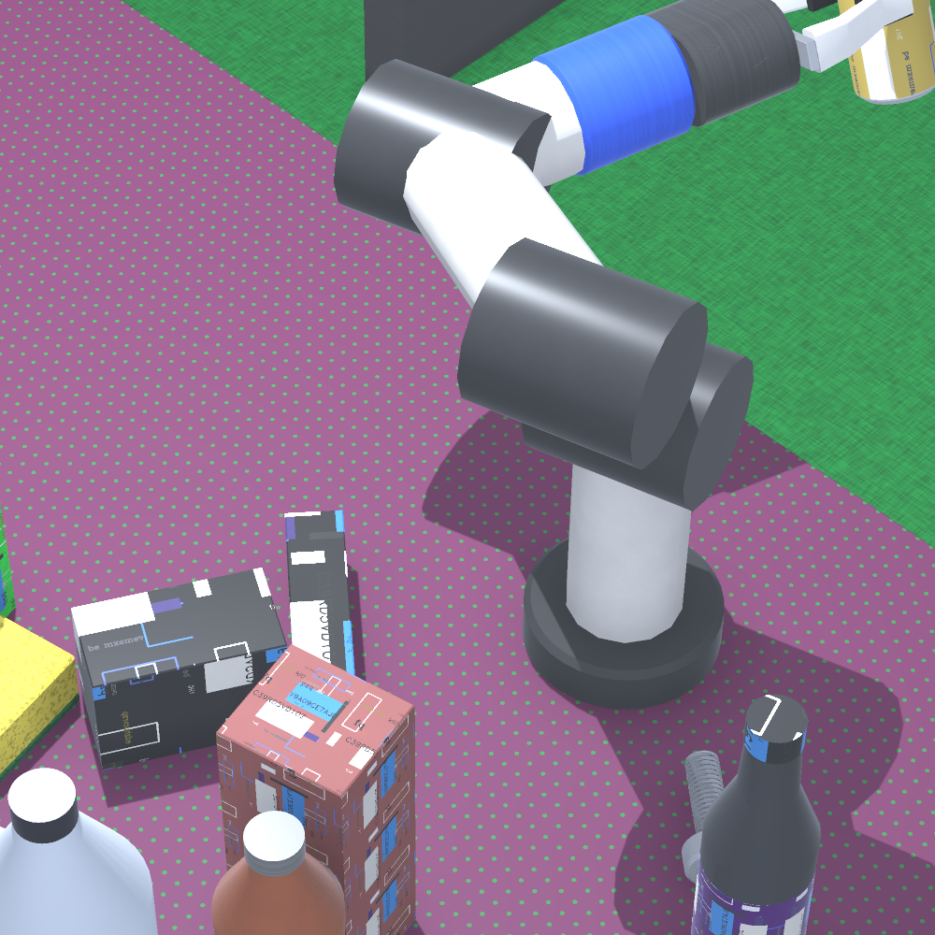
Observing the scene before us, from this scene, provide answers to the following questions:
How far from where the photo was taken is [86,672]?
1.752 m

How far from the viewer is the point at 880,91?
1.864 metres

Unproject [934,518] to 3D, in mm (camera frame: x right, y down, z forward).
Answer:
(465, 51, 3121)

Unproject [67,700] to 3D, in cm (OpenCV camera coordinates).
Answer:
(-23.1, 13.5, 180.9)

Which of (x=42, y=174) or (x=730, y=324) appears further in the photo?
(x=730, y=324)

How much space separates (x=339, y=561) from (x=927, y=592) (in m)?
0.355

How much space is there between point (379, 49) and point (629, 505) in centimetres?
184.9

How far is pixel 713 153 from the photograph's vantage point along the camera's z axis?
3.482 meters

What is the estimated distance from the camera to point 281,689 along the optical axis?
5.204ft

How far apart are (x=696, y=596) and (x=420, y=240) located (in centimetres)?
37.6

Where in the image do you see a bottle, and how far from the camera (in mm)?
(760, 833), 1563 mm

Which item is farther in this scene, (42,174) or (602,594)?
(42,174)

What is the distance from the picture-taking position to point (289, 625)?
1.862m

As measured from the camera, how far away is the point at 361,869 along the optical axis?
1.610 metres

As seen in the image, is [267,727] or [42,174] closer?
[267,727]

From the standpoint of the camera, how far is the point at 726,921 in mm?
1611

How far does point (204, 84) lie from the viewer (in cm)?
218.9

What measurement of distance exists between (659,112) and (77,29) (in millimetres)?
601
